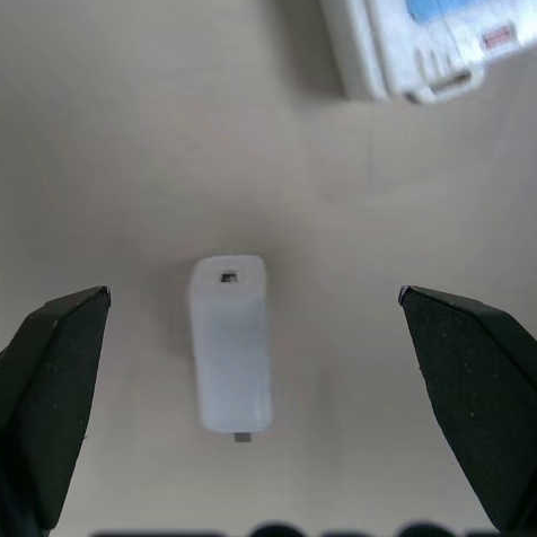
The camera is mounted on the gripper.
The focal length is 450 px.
How wide must the gripper open to fit around the white charger? Use millimeters. Roughly is fine.
23
Report the depth value at the white charger. Use millimeters. Roughly is fine.
132
How long does the white charger measure from end to end? Use millimeters. Roughly is fine.
56
